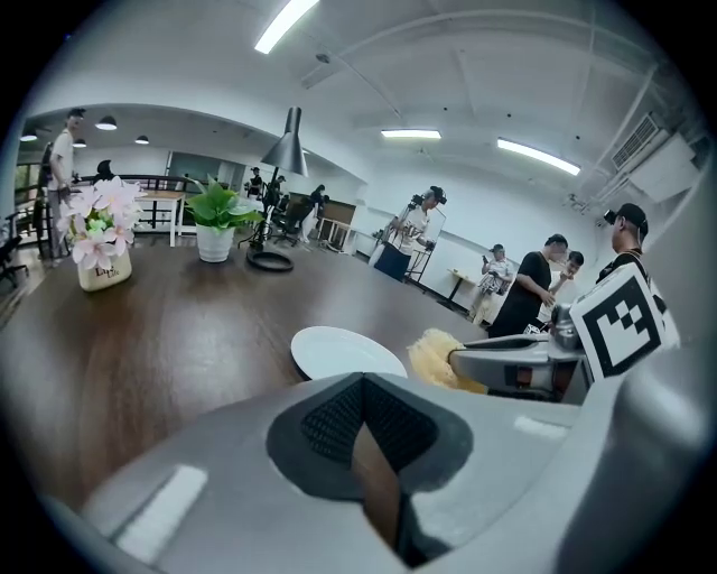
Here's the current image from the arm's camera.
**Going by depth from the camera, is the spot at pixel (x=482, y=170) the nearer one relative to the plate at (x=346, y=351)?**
no

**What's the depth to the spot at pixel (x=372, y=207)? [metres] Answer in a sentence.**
In this image, the depth of the spot at pixel (x=372, y=207) is roughly 4.270 metres.

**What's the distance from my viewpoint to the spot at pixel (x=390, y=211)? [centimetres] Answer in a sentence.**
From where the picture was taken, the spot at pixel (x=390, y=211) is about 396.8 centimetres away.

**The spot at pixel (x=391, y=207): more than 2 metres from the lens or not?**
yes

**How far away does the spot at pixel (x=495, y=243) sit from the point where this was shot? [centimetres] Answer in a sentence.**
Looking through the camera, the spot at pixel (x=495, y=243) is about 264.0 centimetres away.

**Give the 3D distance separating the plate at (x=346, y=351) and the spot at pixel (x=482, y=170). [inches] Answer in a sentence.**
Measured point to point, the plate at (x=346, y=351) and the spot at pixel (x=482, y=170) are 165.2 inches apart.

